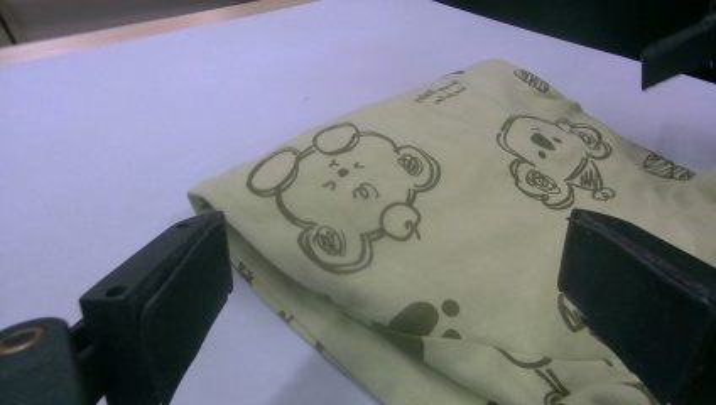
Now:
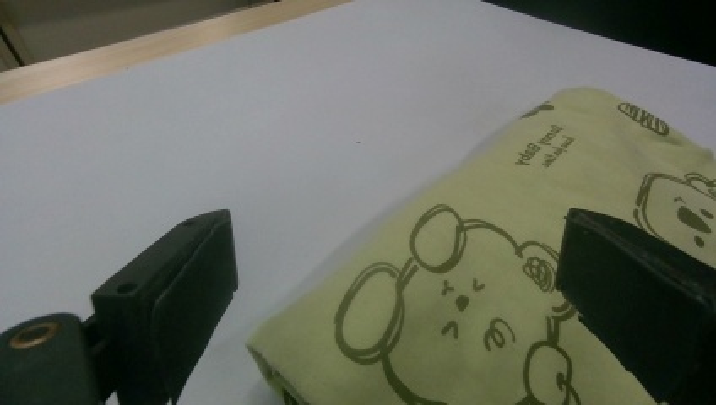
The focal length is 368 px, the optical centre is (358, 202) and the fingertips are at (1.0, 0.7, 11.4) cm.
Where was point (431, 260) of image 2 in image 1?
[326, 148]
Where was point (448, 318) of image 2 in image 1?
[329, 178]
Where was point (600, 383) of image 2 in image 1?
[437, 229]
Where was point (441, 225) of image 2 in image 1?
[342, 132]
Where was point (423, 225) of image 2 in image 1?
[327, 130]
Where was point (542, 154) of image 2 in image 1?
[436, 96]
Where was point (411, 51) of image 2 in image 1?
[364, 37]
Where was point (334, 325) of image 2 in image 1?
[248, 177]
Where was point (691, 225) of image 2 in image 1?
[539, 144]
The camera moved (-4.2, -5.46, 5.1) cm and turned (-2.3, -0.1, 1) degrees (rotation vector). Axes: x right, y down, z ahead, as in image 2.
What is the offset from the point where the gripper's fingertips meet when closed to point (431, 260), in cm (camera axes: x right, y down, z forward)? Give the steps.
In image 1: (326, 148)
Lens distortion: small
Corrected for the turn = (326, 148) rotated by (2.3, 0.1, -1) degrees = (325, 133)
Disparity in y = 133 - 260 = -127 px
Pixels from centre = 133 - 202 = -69 px
Depth = (focal length · move down - pixels from centre · move ahead) / disparity = (368 · (-5.46) - (-69) · 5.1) / (-127) = (-2009.28 - (-351.9)) / (-127) = -1657.38 / (-127) = 13.1 cm
Right of the camera = (x - centre x) · depth / focal length = (431 - 358) · 13.1 / 368 = 2.6 cm
Down from the camera = (y - centre y) · depth / focal length = (260 - 202) · 13.1 / 368 = 2.1 cm
Offset = (right, down, depth) - fingertips = (2.6, 2.1, 13.1) - (1.0, 0.7, 11.4) = (1.6, 1.4, 1.7) cm
Between the fingers? no
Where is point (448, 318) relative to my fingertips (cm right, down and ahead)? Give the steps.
In image 1: (329, 178)
Lens distortion: small
Corrected for the turn = (329, 178) rotated by (2.3, 0.1, -1) degrees = (329, 164)
Disparity in y = 164 - 318 = -154 px
Pixels from centre = 164 - 202 = -38 px
Depth = (focal length · move down - pixels from centre · move ahead) / disparity = (368 · (-5.46) - (-38) · 5.1) / (-154) = (-2009.28 - (-193.8)) / (-154) = -1815.48 / (-154) = 11.8 cm
Right of the camera = (x - centre x) · depth / focal length = (448 - 358) · 11.8 / 368 = 2.9 cm
Down from the camera = (y - centre y) · depth / focal length = (318 - 202) · 11.8 / 368 = 3.7 cm
Offset = (right, down, depth) - fingertips = (2.9, 3.7, 11.8) - (1.0, 0.7, 11.4) = (1.9, 3.0, 0.4) cm
Between the fingers? no
